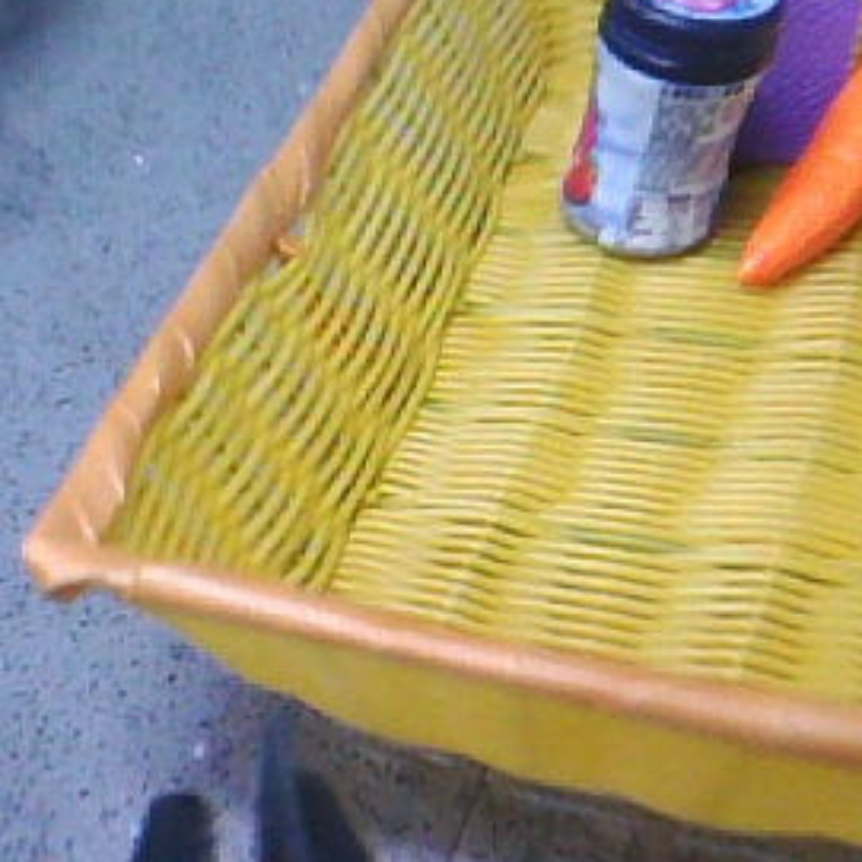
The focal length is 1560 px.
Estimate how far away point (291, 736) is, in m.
0.358
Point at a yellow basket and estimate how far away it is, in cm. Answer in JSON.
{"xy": [854, 555], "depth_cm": 37.6}
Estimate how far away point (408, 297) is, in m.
0.442
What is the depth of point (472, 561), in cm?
37.8
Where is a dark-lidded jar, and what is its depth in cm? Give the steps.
Pixel: (691, 7)
Edge pixels: (592, 83), (745, 113)
Apparent span = √((745 - 592)² + (113 - 83)²) = 156 px
True span ≈ 4.2 cm
Distance = focal length × true span / apparent span = 1560 × 4.2 / 156 = 42.0 cm
